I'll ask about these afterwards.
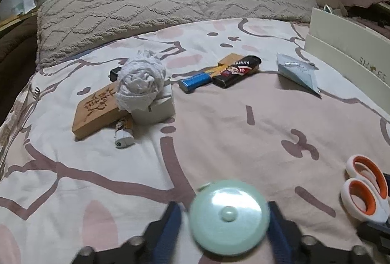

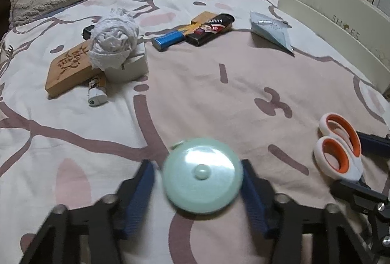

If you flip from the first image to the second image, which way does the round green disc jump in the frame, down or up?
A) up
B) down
A
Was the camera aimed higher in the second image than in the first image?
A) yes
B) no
B
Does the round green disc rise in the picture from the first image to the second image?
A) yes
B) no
A
